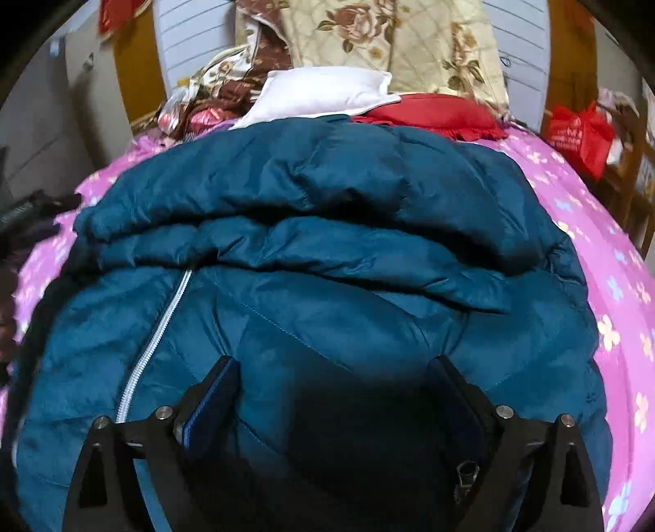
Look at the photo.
From this vantage point, how far off is the red cushion located at <433, 114>? (Unit: cm) Answer: Approx. 41.2 cm
From where this photo was taken, how far away is point <330, 355>? (Unit: cm) Answer: Approx. 11.0 cm
Give me the depth of point <316, 281>. (Unit: cm) Answer: Approx. 13.4 cm
Range to the white pillow located at <323, 94>? (Unit: cm) Answer: Approx. 48.4 cm
